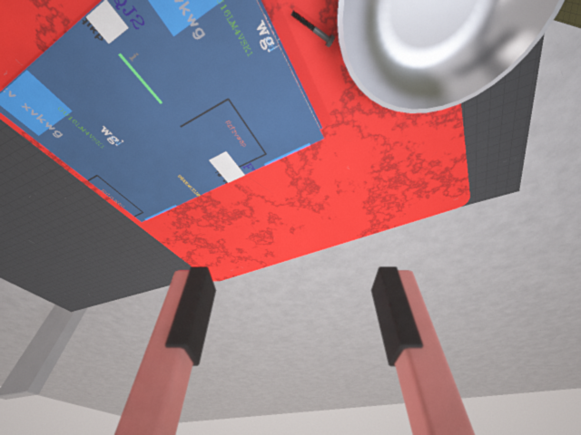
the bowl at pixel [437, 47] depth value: 195 mm.
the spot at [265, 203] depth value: 305 mm.
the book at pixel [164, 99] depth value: 208 mm.
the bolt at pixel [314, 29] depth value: 187 mm.
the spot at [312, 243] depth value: 351 mm.
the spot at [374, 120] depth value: 237 mm.
